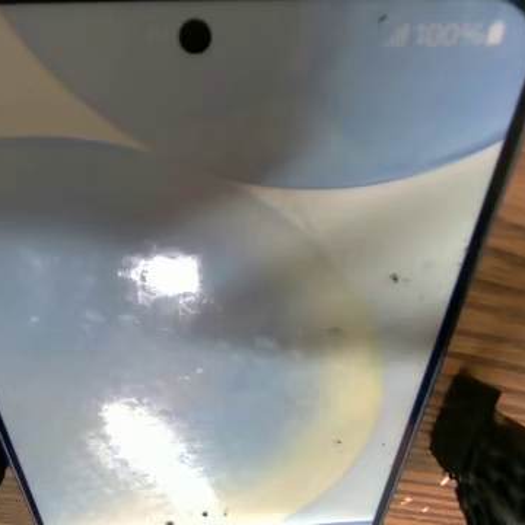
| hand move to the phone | right 1 millimeter / up 56 millimeters / back 13 millimeters |
